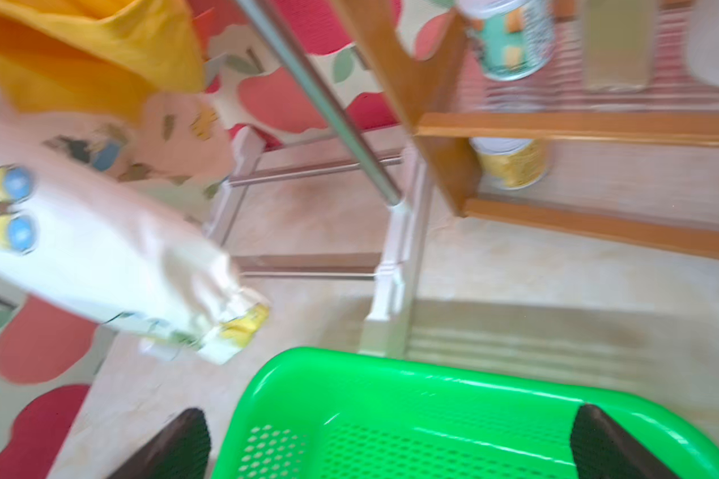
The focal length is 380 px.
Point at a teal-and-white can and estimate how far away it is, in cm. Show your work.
Position in the image: (505, 4)
Edges: (464, 17), (552, 12)
Apparent size = √((552 - 464)² + (17 - 12)²) = 88 px
Actual size ≈ 6.4 cm
Depth = focal length · actual size / apparent size = 380 · 6.4 / 88 = 27.6 cm
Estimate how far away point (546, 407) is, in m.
0.261
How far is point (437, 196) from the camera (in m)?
0.491
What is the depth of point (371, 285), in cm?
47.3
